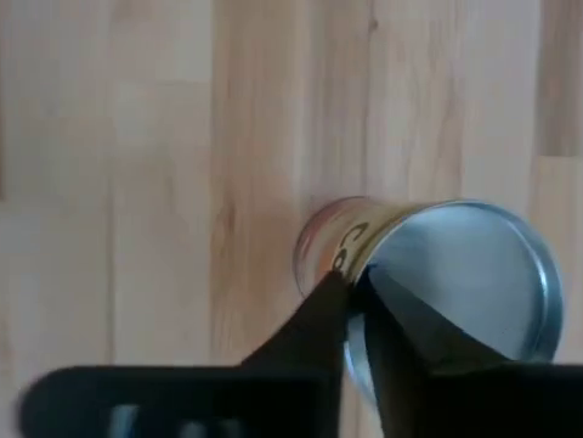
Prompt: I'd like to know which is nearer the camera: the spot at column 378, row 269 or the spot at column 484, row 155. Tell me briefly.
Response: The nearer one is the spot at column 378, row 269.

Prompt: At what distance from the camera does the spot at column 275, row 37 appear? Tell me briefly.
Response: Estimated at 184 mm.

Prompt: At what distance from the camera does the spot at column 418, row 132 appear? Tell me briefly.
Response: 199 mm.

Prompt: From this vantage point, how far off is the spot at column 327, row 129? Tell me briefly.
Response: About 192 mm from the camera.

